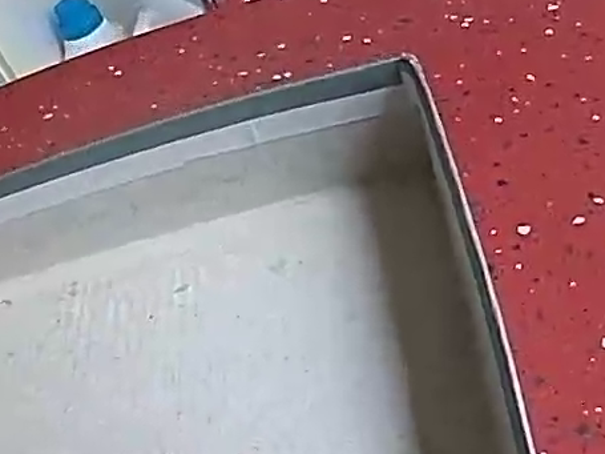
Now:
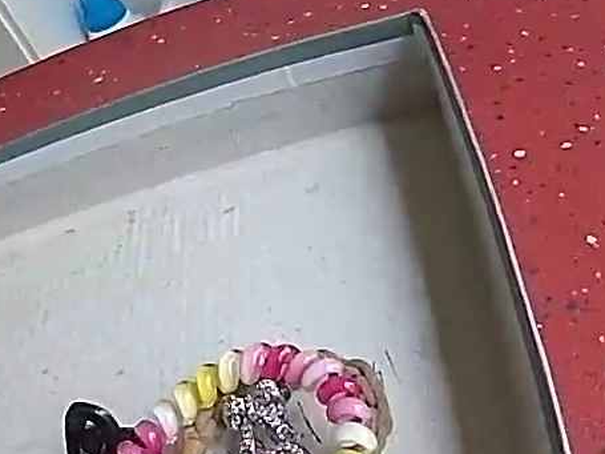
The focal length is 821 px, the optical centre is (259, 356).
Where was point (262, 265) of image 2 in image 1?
[219, 361]
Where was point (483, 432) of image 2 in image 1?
out of view
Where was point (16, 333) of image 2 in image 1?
out of view
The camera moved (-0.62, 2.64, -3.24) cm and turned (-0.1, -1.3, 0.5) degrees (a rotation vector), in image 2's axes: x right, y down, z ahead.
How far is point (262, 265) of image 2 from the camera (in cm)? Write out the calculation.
In image 1: (219, 361)
Lens distortion: small
With the camera's turn undone = (219, 361) rotated by (0.1, 1.3, -0.5) degrees = (238, 360)
Shift in y = 360 - 265 = 95 px
Pixels from centre = 360 - 356 = 4 px
Depth = (focal length · move down - pixels from centre · move ahead) / shift = (821 · 2.64 - 4 · (-3.24)) / 95 = (2167.44 - (-12.96)) / 95 = 2180.4 / 95 = 23.0 cm
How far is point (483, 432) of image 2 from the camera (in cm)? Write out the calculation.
In image 1: out of view, so can't triangulate
Depth ≈ 17.7 cm
